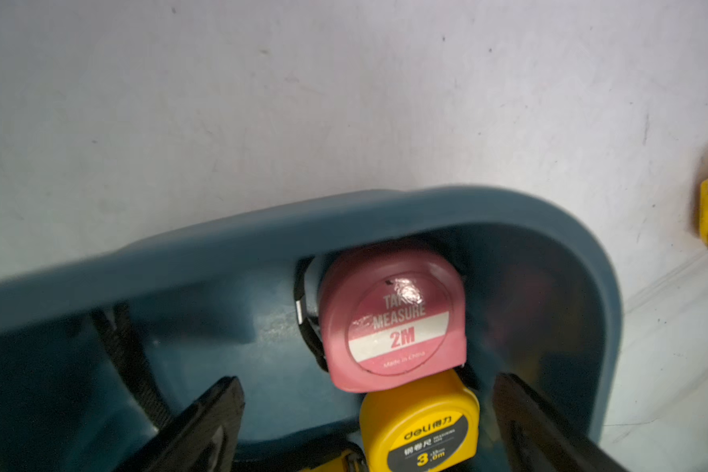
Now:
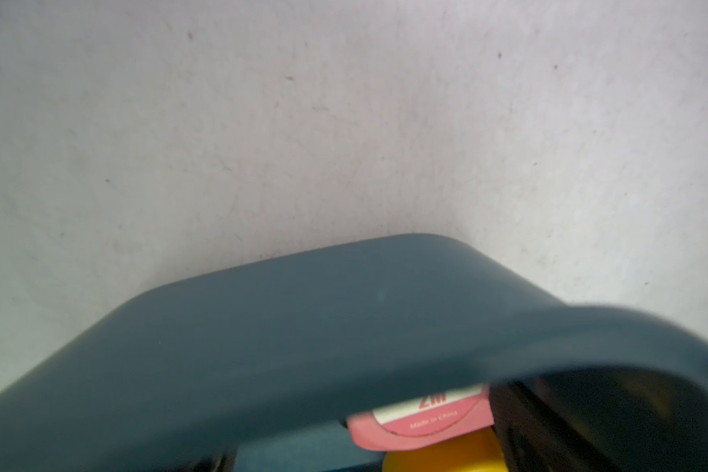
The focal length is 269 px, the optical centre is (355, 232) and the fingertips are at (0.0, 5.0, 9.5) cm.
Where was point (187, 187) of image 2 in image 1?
[171, 150]
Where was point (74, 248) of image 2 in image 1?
[61, 207]
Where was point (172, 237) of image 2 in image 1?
[156, 197]
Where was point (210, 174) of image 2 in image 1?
[192, 138]
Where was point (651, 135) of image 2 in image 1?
[572, 111]
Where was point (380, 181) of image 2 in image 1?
[347, 146]
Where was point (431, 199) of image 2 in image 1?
[393, 164]
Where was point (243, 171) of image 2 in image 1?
[223, 135]
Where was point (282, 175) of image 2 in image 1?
[259, 140]
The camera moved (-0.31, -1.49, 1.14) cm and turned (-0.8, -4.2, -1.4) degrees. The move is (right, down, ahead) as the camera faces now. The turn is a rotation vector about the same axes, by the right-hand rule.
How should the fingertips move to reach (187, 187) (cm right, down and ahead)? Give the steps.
In image 1: (171, 150)
Lens distortion: small
With the camera's turn undone = (171, 150) rotated by (0.8, 4.2, 1.4) degrees = (200, 146)
Parallax in y = 146 - 187 = -41 px
Pixels from centre = 146 - 232 = -86 px
Depth = (focal length · move down - pixels from centre · move ahead) / parallax = (269 · (-1.49) - (-86) · 1.14) / (-41) = (-400.81 - (-98.04)) / (-41) = -302.77 / (-41) = 7.4 cm
Right of the camera = (x - centre x) · depth / focal length = (187 - 355) · 7.4 / 269 = -4.6 cm
Down from the camera = (y - centre y) · depth / focal length = (187 - 232) · 7.4 / 269 = -1.2 cm
Offset = (right, down, depth) - fingertips = (-4.6, -1.2, 7.4) - (0.0, 5.0, 9.5) = (-4.6, -6.2, -2.1) cm
Is that point where the fingertips would close? no
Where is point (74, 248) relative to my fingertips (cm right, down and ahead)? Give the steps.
In image 1: (61, 207)
Lens distortion: small
With the camera's turn undone = (61, 207) rotated by (0.8, 4.2, 1.4) degrees = (101, 199)
Parallax in y = 199 - 248 = -49 px
Pixels from centre = 199 - 232 = -33 px
Depth = (focal length · move down - pixels from centre · move ahead) / parallax = (269 · (-1.49) - (-33) · 1.14) / (-49) = (-400.81 - (-37.62)) / (-49) = -363.19 / (-49) = 7.4 cm
Right of the camera = (x - centre x) · depth / focal length = (74 - 355) · 7.4 / 269 = -7.7 cm
Down from the camera = (y - centre y) · depth / focal length = (248 - 232) · 7.4 / 269 = 0.4 cm
Offset = (right, down, depth) - fingertips = (-7.7, 0.4, 7.4) - (0.0, 5.0, 9.5) = (-7.7, -4.6, -2.1) cm
Is that point where the fingertips would close? no
